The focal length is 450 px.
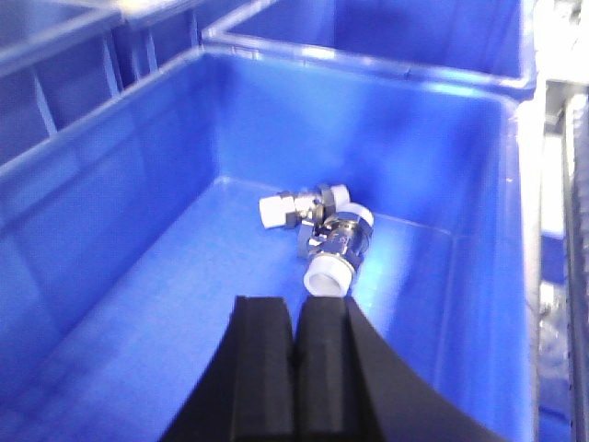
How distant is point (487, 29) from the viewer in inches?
29.75

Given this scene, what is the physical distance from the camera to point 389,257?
0.44 metres

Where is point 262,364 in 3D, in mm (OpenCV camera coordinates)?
(-6, 30, 86)

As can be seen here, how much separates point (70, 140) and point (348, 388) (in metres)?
0.30

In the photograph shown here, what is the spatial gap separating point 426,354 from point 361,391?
0.31m

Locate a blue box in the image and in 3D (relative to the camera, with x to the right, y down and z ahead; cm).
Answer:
[111,184], at (-14.8, -1.8, 37.1)

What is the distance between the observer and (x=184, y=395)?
327mm

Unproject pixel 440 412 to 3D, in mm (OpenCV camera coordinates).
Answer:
(22, 32, 70)

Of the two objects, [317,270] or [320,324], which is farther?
[317,270]

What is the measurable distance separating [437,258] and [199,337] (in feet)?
0.76

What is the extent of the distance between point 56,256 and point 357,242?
24.8 centimetres

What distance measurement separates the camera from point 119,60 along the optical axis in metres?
0.48

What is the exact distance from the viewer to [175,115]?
0.43 meters

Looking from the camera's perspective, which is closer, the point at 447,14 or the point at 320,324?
the point at 320,324

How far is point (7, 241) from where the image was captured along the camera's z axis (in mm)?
287

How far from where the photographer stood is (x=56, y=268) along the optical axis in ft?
1.09

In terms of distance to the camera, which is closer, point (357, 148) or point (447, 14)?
point (357, 148)

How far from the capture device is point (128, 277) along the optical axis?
41.2 cm
